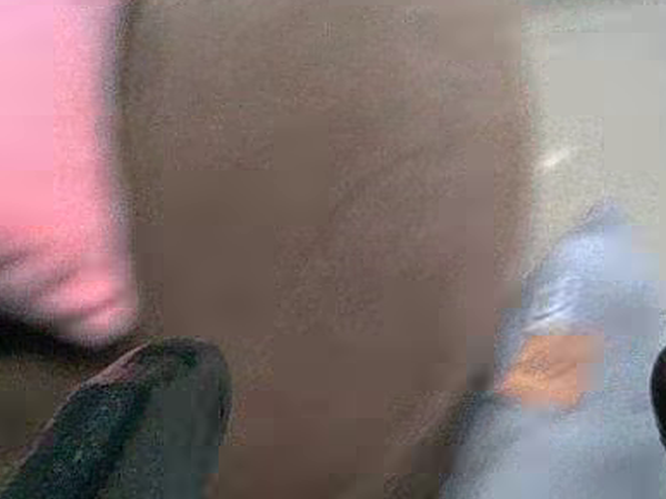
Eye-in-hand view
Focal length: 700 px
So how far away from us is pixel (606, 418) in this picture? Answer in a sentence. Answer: Along the camera's viewing axis, pixel (606, 418) is 402 mm out.
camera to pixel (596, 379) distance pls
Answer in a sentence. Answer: The camera sees pixel (596, 379) at a depth of 410 mm.
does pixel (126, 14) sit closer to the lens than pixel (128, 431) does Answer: no
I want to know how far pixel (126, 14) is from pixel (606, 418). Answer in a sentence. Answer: The direct distance between pixel (126, 14) and pixel (606, 418) works out to 449 mm.
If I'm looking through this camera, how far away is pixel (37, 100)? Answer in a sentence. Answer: Pixel (37, 100) has a depth from the camera of 380 mm.
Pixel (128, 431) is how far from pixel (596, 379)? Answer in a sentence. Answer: A string stretched from pixel (596, 379) to pixel (128, 431) would measure 388 mm.
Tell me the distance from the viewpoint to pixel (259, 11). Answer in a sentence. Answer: Along the camera's viewing axis, pixel (259, 11) is 585 mm out.
